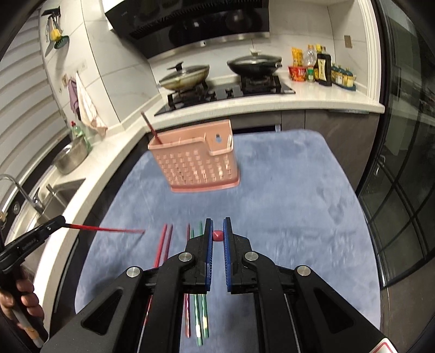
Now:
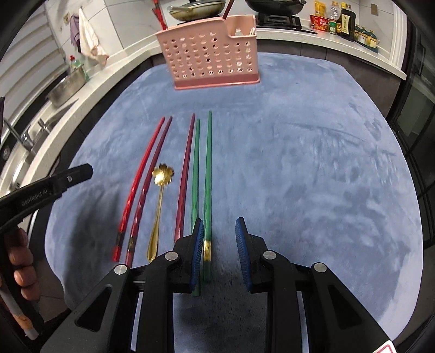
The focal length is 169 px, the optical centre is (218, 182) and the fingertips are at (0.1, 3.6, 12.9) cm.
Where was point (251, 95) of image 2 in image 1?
[232, 201]
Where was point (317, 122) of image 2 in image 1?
[283, 223]
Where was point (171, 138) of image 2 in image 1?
[174, 245]
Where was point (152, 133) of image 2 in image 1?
[159, 238]
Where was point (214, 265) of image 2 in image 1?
[209, 329]
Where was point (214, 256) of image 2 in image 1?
[209, 324]
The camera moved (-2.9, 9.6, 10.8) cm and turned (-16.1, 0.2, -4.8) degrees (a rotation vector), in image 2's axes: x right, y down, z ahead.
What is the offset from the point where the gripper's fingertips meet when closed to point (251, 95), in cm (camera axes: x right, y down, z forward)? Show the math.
Match in image 1: (232, 201)
Lens distortion: too large to triangulate
Estimated depth ~ 27.1 cm
Right of the camera ~ 5.9 cm
Down from the camera ~ -15.6 cm
From the fingertips = (right, down, depth) - fingertips = (5.9, -15.6, 27.1) - (0.1, 3.6, 12.9) = (5.8, -19.2, 14.2) cm
Between the fingers? no
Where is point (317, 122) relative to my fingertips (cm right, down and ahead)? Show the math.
Match in image 1: (283, 223)
Lens distortion: too large to triangulate
Estimated depth ~ 21.6 cm
Right of the camera ~ 15.3 cm
Down from the camera ~ -9.3 cm
From the fingertips = (right, down, depth) - fingertips = (15.3, -9.3, 21.6) - (0.1, 3.6, 12.9) = (15.2, -12.9, 8.7) cm
Between the fingers? no
